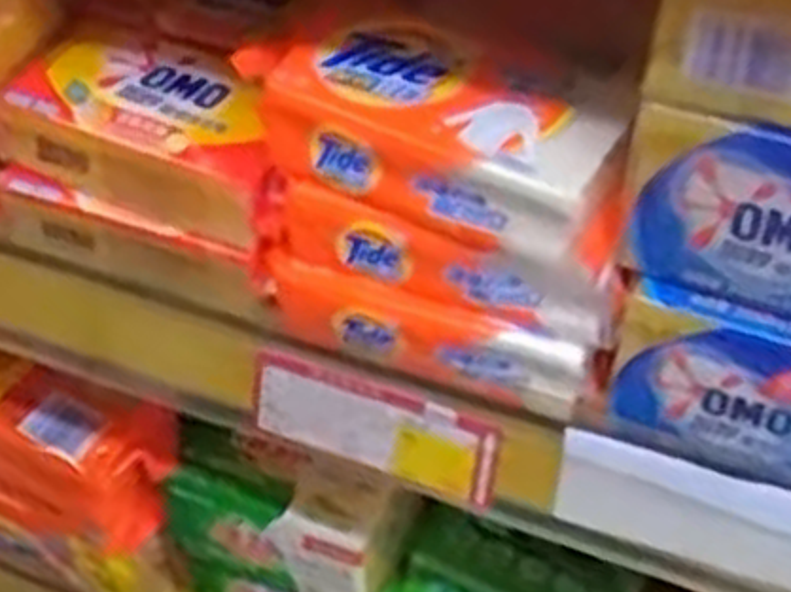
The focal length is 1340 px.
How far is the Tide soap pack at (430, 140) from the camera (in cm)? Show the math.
Endpoints: (232, 59), (618, 192)
Physical span ≈ 13.3 cm
Apparent span = √((618 - 232)² + (192 - 59)²) = 408 px
Depth = focal length × physical span / apparent span = 1340 × 13.3 / 408 = 43.7 cm
